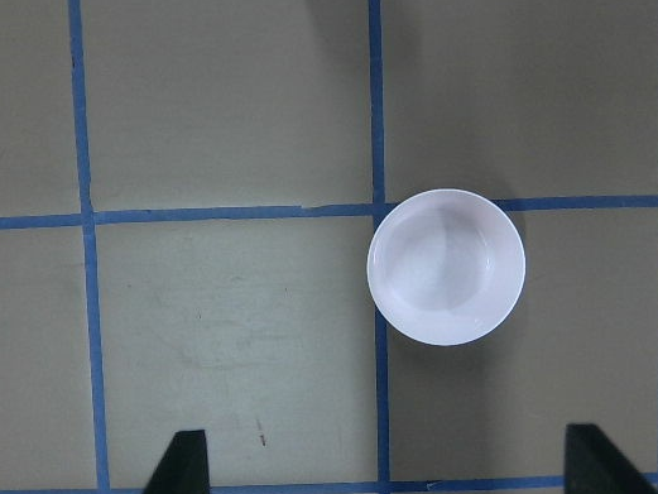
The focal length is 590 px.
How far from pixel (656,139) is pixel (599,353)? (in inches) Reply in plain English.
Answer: Measured in 3D, the distance from pixel (599,353) to pixel (656,139) is 7.2 inches.
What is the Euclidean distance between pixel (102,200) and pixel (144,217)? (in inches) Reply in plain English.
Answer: A string stretched from pixel (102,200) to pixel (144,217) would measure 1.4 inches.
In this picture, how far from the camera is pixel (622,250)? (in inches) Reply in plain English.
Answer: Pixel (622,250) sits 18.9 inches from the camera.
